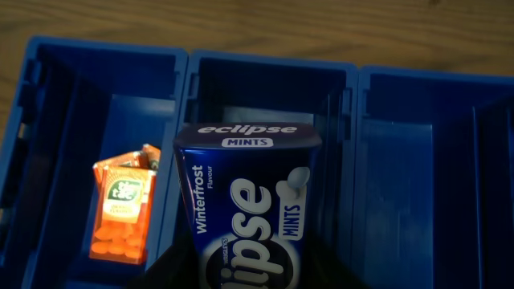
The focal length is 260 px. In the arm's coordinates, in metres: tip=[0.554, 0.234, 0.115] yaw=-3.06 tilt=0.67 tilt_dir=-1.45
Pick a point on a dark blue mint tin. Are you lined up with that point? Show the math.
Dark blue mint tin: at (250, 200)
Where the gripper would land, going straight down: (256, 227)
Error right in the picture ≈ -0.001 m
Error up in the picture ≈ 0.011 m
Picture right, in the arm's axes = (cos(yaw), sin(yaw)) = (cos(-3.06), sin(-3.06)) = (-0.997, -0.082)
Picture up, in the arm's axes = (-sin(yaw), cos(yaw)) = (0.082, -0.997)
Move = error right × picture right + error up × picture up = -0.001 × (-0.997, -0.082) + 0.011 × (0.082, -0.997) = (0.002, -0.011) m
Target = tip + move = (0.554, 0.234) + (0.002, -0.011) = (0.556, 0.223) m
Distance to move = √(0.002² + (-0.011)²) = 0.011 m
Lined up (within 0.02 m)? 0.011 < 0.02, so yes
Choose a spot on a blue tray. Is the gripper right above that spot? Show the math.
Blue tray: at (352, 76)
Where the gripper would land, going straight down: (256, 227)
Error right in the picture ≈ 0.053 m
Error up in the picture ≈ 0.081 m
Picture right, in the arm's axes = (cos(yaw), sin(yaw)) = (cos(-3.06), sin(-3.06)) = (-0.997, -0.082)
Picture up, in the arm's axes = (-sin(yaw), cos(yaw)) = (0.082, -0.997)
Move = error right × picture right + error up × picture up = 0.053 × (-0.997, -0.082) + 0.081 × (0.082, -0.997) = (-0.046, -0.085) m
Target = tip + move = (0.554, 0.234) + (-0.046, -0.085) = (0.508, 0.149) m
Distance to move = √((-0.046)² + (-0.085)²) = 0.097 m
Lined up (within 0.02 m)? 0.097 ≥ 0.02, so no
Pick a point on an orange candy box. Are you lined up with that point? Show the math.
Orange candy box: at (120, 213)
Where the gripper would land, going straight down: (256, 227)
Error right in the picture ≈ -0.091 m
Error up in the picture ≈ -0.003 m
Picture right, in the arm's axes = (cos(yaw), sin(yaw)) = (cos(-3.06), sin(-3.06)) = (-0.997, -0.082)
Picture up, in the arm's axes = (-sin(yaw), cos(yaw)) = (0.082, -0.997)
Move = error right × picture right + error up × picture up = -0.091 × (-0.997, -0.082) + (-0.003) × (0.082, -0.997) = (0.090, 0.010) m
Target = tip + move = (0.554, 0.234) + (0.090, 0.010) = (0.644, 0.244) m
Distance to move = √(0.090² + 0.010²) = 0.091 m
Lined up (within 0.02 m)? 0.091 ≥ 0.02, so no
